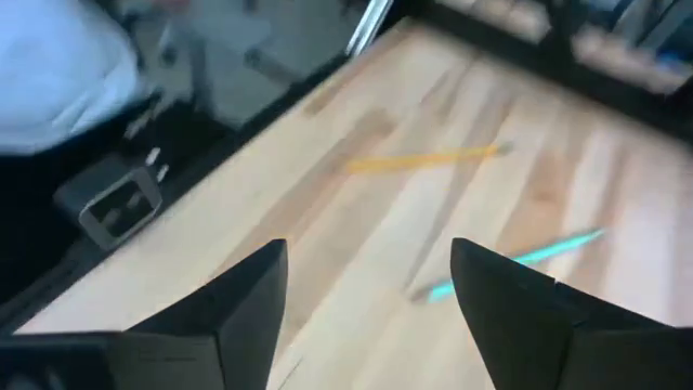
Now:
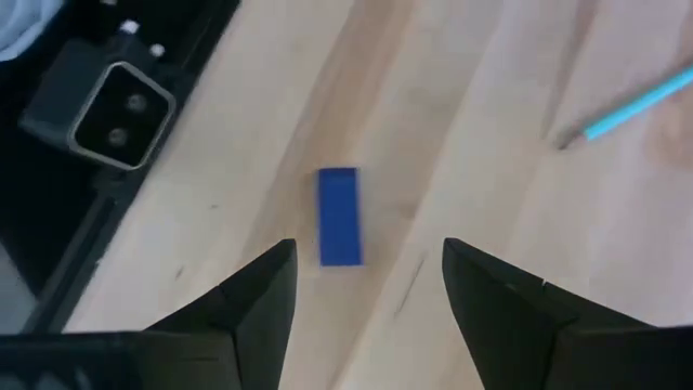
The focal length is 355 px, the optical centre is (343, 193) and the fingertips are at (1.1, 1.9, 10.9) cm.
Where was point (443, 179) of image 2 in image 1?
[330, 305]
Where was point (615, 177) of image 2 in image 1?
[447, 329]
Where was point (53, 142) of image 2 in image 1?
[70, 210]
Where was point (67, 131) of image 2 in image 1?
[84, 205]
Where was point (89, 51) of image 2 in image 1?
[121, 165]
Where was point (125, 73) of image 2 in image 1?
[135, 184]
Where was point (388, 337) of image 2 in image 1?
out of view
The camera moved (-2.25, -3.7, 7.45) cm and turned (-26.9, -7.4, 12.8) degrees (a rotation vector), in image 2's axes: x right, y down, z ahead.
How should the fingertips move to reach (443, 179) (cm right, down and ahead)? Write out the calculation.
Same point in image 1: (330, 305)
Lens distortion: small
Corrected for the turn = (330, 305) rotated by (26.9, 7.4, -12.8) degrees = (382, 130)
Disparity in x = 382 - 443 = -61 px
Pixels from centre = 382 - 343 = 39 px
Depth = (focal length · move right - pixels from centre · move ahead) / disparity = (355 · (-2.25) - 39 · 7.45) / (-61) = (-798.75 - 290.55) / (-61) = -1089.3 / (-61) = 17.9 cm
Right of the camera = (x - centre x) · depth / focal length = (443 - 343) · 17.9 / 355 = 5.0 cm
Down from the camera = (y - centre y) · depth / focal length = (179 - 193) · 17.9 / 355 = -0.7 cm
From the fingertips = (right, down, depth) - fingertips = (5.0, -0.7, 17.9) - (1.1, 1.9, 10.9) = (3.9, -2.6, 7.0) cm
Between the fingers? no
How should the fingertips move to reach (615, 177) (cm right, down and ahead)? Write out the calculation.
Same point in image 1: (447, 329)
Lens distortion: small
Corrected for the turn = (447, 329) rotated by (26.9, 7.4, -12.8) degrees = (502, 128)
Disparity in x = 502 - 615 = -113 px
Pixels from centre = 502 - 343 = 159 px
Depth = (focal length · move right - pixels from centre · move ahead) / disparity = (355 · (-2.25) - 159 · 7.45) / (-113) = (-798.75 - 1184.55) / (-113) = -1983.3 / (-113) = 17.6 cm
Right of the camera ≈ 13.7 cm
Down from the camera ≈ -0.8 cm
From the fingertips = (right, down, depth) - fingertips = (13.7, -0.8, 17.6) - (1.1, 1.9, 10.9) = (12.6, -2.7, 6.7) cm
Between the fingers? no
